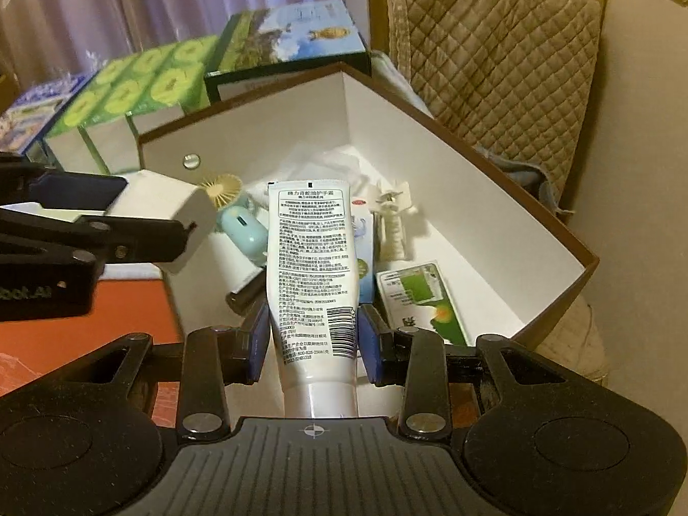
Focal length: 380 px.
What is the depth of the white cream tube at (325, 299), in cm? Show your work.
Physical size ≈ 3.5 cm
Edge pixels: (267, 299), (358, 299)
Apparent size = 358 - 267 = 91 px
Distance from the camera = focal length × physical size / apparent size = 380 × 3.5 / 91 = 14.6 cm
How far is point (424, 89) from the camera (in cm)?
60.4
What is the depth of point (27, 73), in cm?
138.9
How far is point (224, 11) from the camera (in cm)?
129.1
